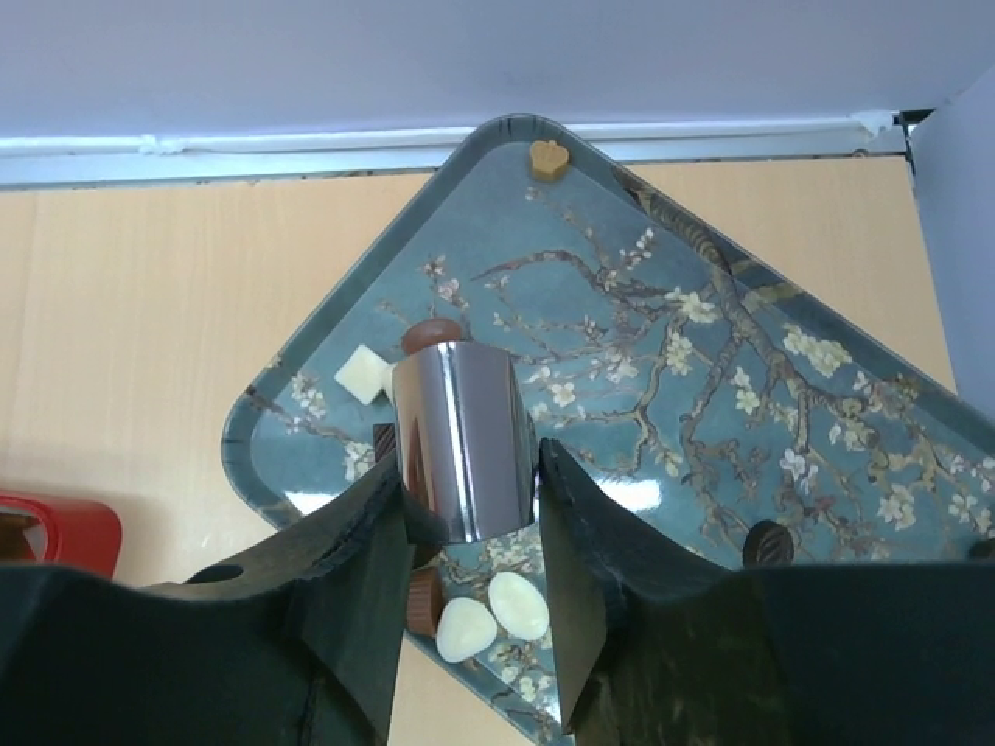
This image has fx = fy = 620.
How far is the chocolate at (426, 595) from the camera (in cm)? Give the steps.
Actual size: about 3.5 cm
Endpoints: (423, 634), (429, 567)
Apparent size = sqrt((429 - 423)^2 + (634 - 567)^2) = 67 px
Distance from the camera = focal length * actual size / apparent size = 620 * 3.5 / 67 = 32.4 cm
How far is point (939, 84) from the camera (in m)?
0.411
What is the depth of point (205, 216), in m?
0.407
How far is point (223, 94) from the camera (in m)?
0.388
